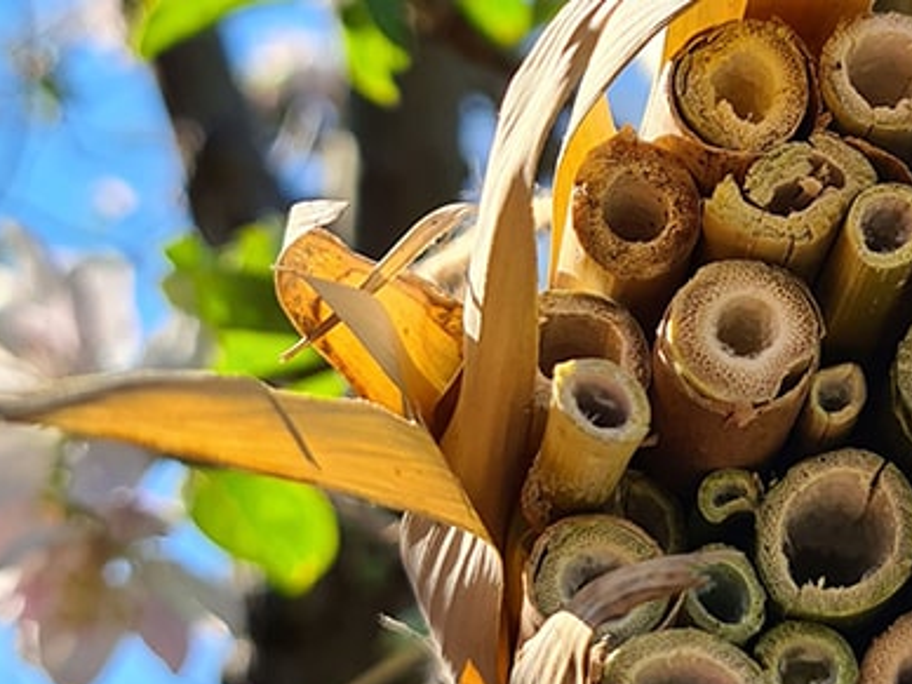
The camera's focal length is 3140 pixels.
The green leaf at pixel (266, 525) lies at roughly 54 cm from the camera.
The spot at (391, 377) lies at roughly 37 cm from the camera.
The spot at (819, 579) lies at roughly 36 cm from the camera.
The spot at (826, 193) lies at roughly 37 cm from the camera.
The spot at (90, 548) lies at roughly 52 cm from the camera.
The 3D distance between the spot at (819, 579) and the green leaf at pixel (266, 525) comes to 19 cm.
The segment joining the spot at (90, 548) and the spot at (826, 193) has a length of 19 cm.
